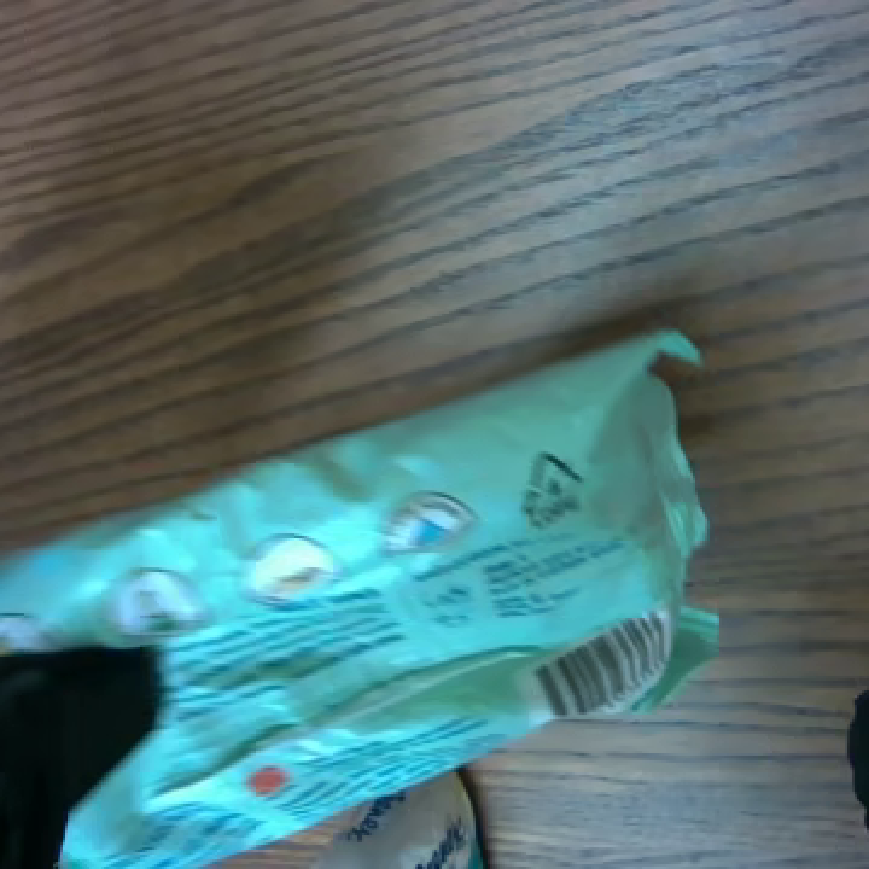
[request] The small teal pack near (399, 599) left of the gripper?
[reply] yes
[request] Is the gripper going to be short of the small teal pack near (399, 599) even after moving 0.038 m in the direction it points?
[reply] no
